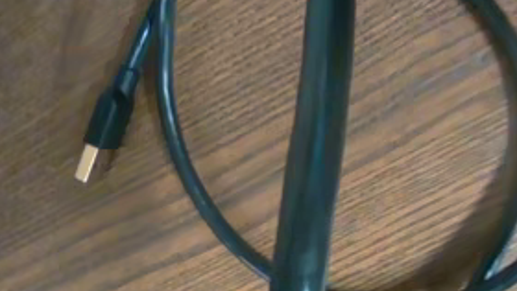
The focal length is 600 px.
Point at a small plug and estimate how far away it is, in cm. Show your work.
Position in the image: (117, 100)
Endpoints: (90, 178), (126, 68)
Span in the image = √((126 − 90)² + (178 − 68)²) = 116 px
Physical span ≈ 3.9 cm
Depth = focal length × physical span / span in the image = 600 × 3.9 / 116 = 20.2 cm
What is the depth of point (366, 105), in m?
0.18
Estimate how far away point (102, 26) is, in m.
0.20
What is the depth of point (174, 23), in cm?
19.4
